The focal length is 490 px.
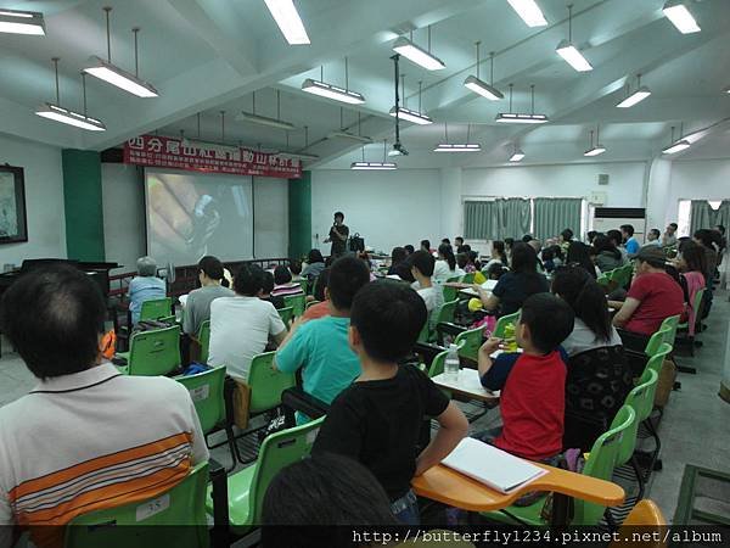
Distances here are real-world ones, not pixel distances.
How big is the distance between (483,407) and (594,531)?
1615mm

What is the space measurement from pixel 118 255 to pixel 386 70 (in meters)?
5.84

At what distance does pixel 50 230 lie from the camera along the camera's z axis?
767 cm

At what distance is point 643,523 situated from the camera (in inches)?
45.1

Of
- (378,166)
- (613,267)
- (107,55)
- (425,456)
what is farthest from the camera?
(378,166)

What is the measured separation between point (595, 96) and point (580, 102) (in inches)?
11.4

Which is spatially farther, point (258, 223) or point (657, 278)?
point (258, 223)

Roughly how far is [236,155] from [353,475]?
10177 mm

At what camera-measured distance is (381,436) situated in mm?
1285

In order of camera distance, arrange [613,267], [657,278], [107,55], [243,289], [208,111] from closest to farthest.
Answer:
[243,289], [657,278], [107,55], [613,267], [208,111]

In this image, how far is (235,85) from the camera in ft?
19.5

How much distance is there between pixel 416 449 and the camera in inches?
61.6

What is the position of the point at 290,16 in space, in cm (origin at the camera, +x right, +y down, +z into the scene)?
(-61, -209, 396)

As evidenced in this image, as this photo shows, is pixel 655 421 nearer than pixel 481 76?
Yes

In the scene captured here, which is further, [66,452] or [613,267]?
[613,267]

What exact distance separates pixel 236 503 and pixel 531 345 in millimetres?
1322

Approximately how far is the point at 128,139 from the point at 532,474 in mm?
7898

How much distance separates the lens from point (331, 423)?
125 cm

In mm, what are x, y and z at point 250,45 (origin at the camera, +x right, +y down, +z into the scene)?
(-1245, -2471, 5270)

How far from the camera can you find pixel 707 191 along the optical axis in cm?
1145

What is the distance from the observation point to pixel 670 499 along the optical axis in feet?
9.03

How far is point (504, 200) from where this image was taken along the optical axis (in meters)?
13.3

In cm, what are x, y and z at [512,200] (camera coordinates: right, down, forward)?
(401, -200, 1319)
